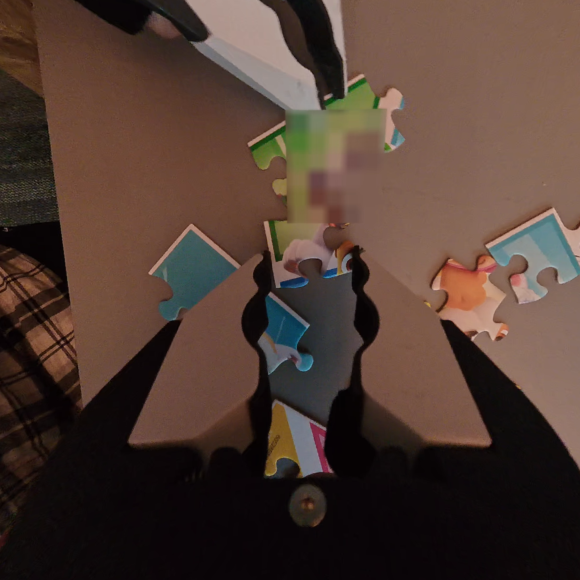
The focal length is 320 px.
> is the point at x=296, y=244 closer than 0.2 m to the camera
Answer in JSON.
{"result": true}
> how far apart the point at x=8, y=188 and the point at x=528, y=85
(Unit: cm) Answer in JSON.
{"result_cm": 122.4}
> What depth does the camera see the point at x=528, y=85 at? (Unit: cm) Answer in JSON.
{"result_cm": 14.6}
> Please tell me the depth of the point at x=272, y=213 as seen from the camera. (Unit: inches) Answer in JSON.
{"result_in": 6.2}
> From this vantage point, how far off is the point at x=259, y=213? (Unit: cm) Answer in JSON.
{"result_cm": 15.9}
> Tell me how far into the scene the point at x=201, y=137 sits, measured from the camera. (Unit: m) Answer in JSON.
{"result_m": 0.161}
